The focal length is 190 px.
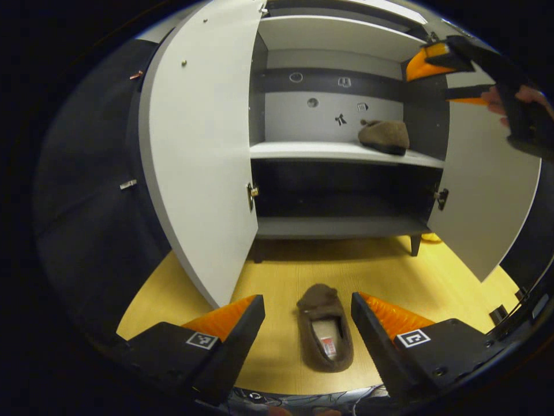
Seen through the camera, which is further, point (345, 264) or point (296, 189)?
point (296, 189)

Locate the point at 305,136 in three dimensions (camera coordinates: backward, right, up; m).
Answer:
(-0.573, 0.089, 0.273)

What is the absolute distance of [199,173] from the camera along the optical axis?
19.5 cm

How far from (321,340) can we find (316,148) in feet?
1.385

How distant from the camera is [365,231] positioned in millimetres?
392

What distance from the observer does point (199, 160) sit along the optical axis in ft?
0.627

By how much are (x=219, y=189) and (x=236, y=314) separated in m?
0.184

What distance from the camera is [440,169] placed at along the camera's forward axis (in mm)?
308

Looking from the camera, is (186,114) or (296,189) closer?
(186,114)

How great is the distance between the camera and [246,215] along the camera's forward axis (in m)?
0.361

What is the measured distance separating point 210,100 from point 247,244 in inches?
11.48

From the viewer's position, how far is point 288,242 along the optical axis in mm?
562

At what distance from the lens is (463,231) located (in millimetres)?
234

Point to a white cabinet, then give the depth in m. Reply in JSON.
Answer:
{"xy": [200, 144], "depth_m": 0.187}

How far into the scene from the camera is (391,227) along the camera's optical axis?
390 millimetres

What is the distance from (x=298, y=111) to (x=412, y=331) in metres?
0.648

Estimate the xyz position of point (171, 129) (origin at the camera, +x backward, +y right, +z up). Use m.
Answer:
(-0.132, -0.098, 0.079)

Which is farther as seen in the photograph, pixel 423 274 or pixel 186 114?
pixel 423 274

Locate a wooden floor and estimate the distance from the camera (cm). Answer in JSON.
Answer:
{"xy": [340, 271], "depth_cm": 42.7}
